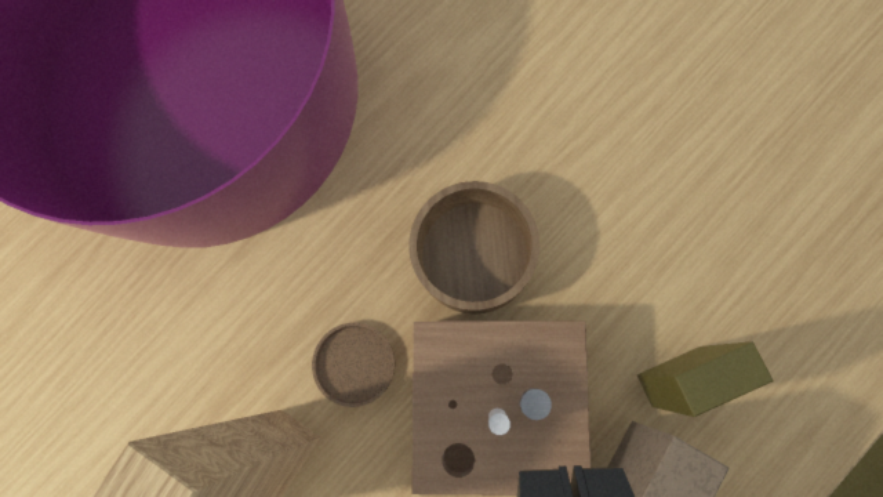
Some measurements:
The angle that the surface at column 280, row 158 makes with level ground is 88°.
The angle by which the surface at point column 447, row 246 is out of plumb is 90°.
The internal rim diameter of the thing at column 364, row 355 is 5 cm.
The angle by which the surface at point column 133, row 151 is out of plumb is 90°.
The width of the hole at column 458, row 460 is 2 cm.
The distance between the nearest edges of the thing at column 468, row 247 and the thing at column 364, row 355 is 4 cm.
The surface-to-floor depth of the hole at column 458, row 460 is 2 cm.
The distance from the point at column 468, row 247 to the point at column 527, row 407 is 11 cm.
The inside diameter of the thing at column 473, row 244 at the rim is 7 cm.
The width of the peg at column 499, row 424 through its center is 1 cm.
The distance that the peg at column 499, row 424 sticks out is 4 cm.
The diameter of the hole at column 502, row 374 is 1 cm.
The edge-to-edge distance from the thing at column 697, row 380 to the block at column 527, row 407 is 4 cm.
